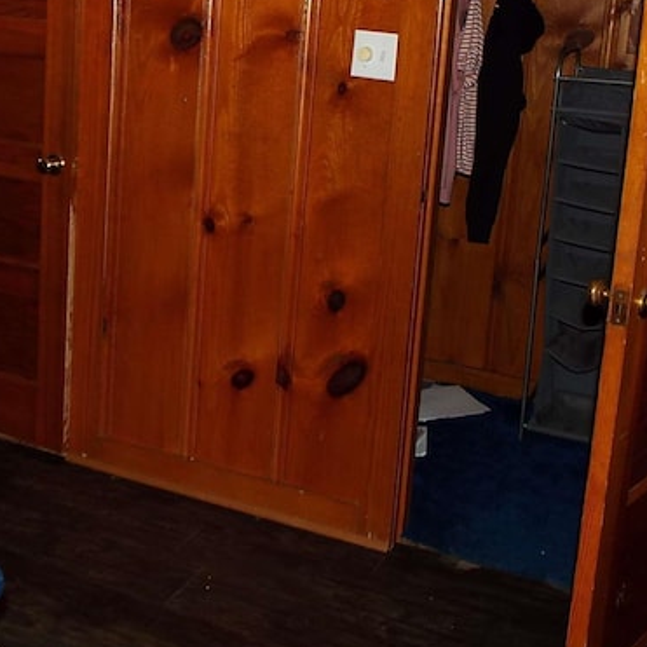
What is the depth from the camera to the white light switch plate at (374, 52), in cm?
279.7
